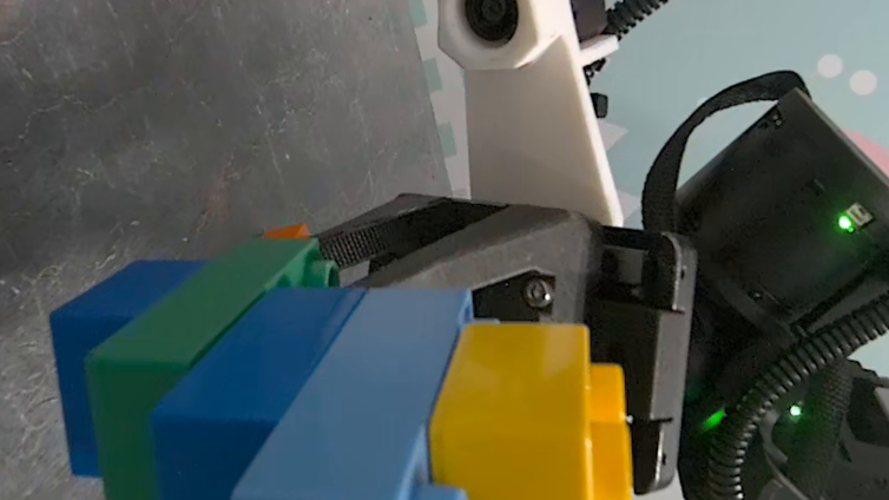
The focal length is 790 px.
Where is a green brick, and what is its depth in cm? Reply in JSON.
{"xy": [149, 356], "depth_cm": 12.5}
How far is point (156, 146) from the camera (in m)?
0.273
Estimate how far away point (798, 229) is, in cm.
23.8
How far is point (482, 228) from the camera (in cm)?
19.7
